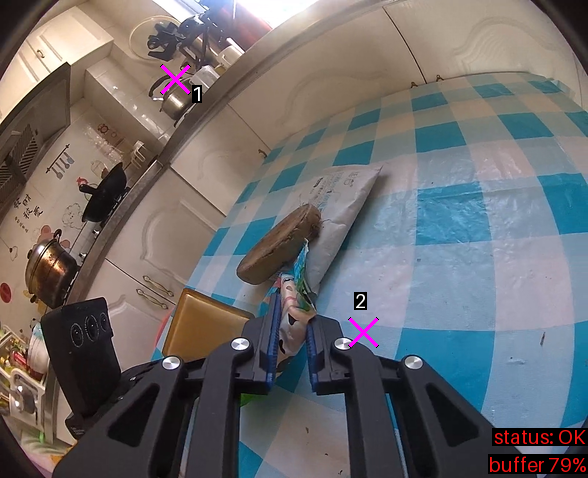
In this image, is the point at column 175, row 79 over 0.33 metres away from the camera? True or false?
true

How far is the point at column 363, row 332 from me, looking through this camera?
It's roughly 0.125 metres from the lens.

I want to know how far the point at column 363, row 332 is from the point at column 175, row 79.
Approximately 1.073 metres.

